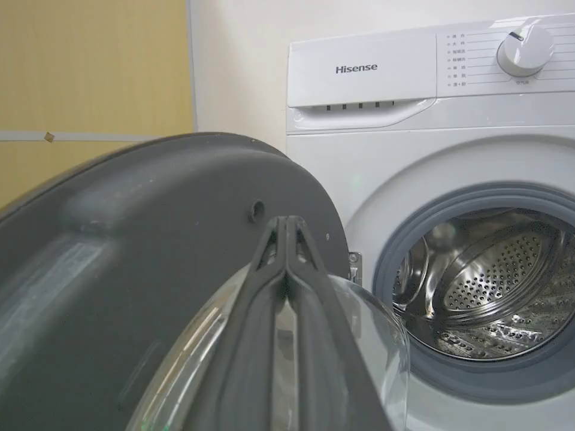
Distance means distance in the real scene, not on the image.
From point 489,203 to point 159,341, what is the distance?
0.406 meters

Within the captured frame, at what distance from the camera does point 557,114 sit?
322 mm

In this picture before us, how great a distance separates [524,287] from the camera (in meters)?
0.688

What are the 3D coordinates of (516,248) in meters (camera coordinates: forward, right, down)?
(0.698, 0.563, 0.081)

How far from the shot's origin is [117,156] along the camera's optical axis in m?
0.147

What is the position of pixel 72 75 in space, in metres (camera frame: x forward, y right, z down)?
(0.648, -0.488, -0.318)

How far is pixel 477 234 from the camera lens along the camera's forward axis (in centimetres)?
72.7

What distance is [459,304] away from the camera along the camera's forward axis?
0.773 m

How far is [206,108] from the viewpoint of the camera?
100.5cm

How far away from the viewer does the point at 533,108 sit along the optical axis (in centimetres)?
32.9

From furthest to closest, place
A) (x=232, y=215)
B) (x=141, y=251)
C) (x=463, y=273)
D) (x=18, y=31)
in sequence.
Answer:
1. (x=463, y=273)
2. (x=18, y=31)
3. (x=232, y=215)
4. (x=141, y=251)

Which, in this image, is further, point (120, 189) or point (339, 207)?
point (339, 207)

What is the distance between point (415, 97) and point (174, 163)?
0.330 m

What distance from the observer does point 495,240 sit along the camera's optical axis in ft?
2.343

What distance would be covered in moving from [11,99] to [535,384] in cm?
103.1

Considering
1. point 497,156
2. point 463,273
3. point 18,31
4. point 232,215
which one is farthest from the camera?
point 463,273

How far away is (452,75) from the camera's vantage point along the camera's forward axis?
1.152 ft

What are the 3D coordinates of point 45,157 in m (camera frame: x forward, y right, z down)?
(0.615, -0.516, -0.123)

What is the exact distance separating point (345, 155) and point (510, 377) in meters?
0.429

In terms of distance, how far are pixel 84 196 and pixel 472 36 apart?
43.8 cm

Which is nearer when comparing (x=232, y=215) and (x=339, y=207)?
(x=232, y=215)

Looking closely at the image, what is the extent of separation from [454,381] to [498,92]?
0.424 metres

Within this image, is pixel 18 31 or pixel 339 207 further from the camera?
pixel 18 31
